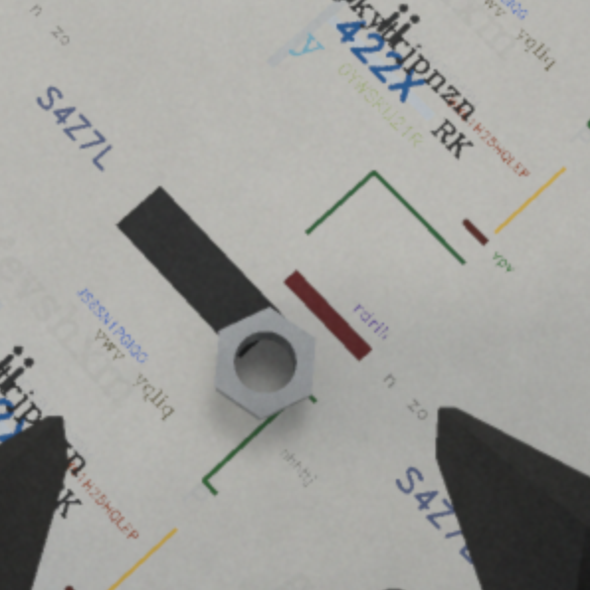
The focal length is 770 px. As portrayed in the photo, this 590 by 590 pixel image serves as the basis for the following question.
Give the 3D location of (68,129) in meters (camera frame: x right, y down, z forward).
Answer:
(-0.083, -0.060, 0.285)

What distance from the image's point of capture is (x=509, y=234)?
0.29m

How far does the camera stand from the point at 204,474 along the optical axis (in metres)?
0.26

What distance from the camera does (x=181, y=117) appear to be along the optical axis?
289mm

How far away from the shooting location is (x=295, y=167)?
28.8cm

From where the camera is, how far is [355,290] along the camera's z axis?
10.99 inches

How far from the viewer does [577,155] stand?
0.30 meters

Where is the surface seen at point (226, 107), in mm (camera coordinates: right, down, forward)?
(-26, -68, 291)

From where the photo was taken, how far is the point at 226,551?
256mm

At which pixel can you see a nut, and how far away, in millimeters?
(274,333), 258 millimeters

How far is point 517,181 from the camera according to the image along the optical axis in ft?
0.96
